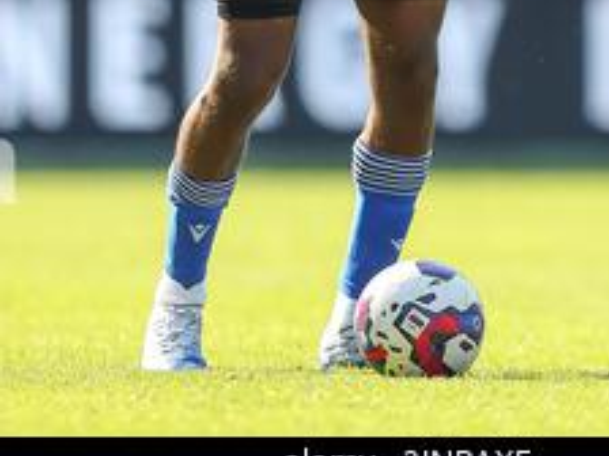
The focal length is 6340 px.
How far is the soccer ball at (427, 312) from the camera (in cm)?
1368.0
